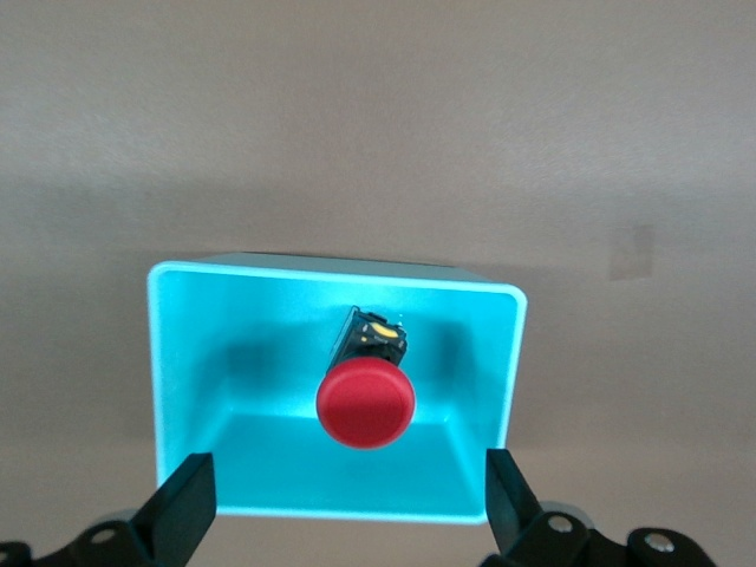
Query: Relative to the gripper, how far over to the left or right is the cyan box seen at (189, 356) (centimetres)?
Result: 7.5 centimetres left
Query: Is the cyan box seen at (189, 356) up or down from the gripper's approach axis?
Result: up
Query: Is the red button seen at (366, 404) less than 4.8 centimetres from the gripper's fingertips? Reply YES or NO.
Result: YES
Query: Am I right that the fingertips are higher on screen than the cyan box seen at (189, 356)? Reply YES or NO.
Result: NO
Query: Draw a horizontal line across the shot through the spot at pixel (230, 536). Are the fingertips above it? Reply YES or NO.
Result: YES
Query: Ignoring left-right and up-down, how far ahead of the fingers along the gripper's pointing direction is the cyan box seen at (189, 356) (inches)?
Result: ~1.6 inches
